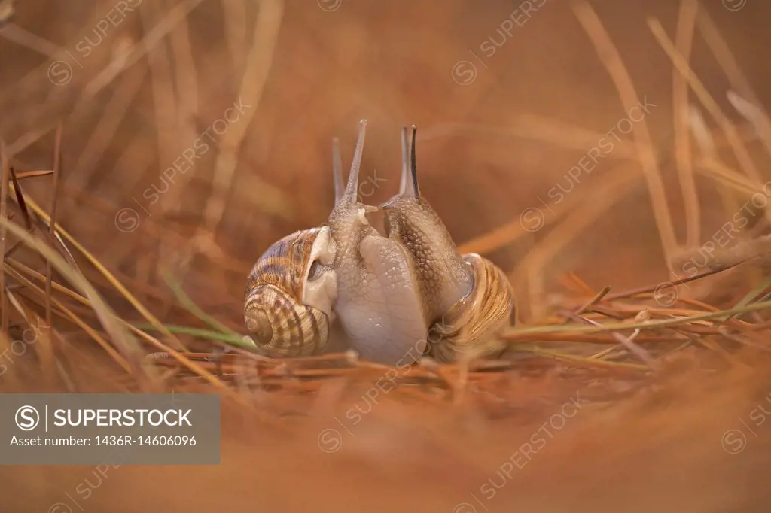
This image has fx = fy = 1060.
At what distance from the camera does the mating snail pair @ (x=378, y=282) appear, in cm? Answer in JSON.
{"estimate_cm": 24.0}
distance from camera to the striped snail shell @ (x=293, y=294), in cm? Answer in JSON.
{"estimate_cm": 23.6}
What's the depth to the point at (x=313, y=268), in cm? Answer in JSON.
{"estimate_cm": 24.3}
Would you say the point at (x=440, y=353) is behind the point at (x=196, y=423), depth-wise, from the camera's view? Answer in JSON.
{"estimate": true}
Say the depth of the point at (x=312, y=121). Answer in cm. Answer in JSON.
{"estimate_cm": 27.0}
